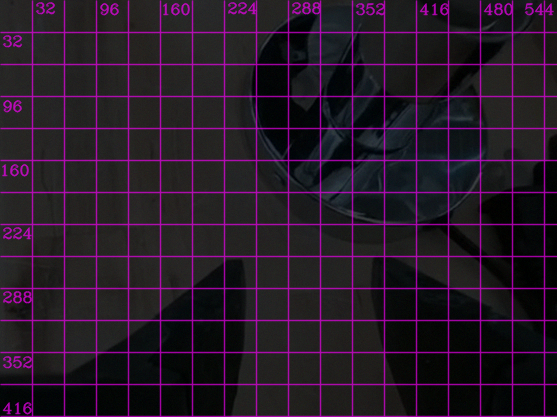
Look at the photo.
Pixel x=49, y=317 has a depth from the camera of 13.6cm.
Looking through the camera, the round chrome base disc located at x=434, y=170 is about 16.8cm away.
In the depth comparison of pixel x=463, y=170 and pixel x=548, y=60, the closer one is pixel x=463, y=170.
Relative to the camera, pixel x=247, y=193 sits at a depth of 16.6cm.
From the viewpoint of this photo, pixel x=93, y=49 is 17.2cm away.
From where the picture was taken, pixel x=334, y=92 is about 15.5cm away.
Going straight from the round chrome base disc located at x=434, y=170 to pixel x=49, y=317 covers 14.1cm.
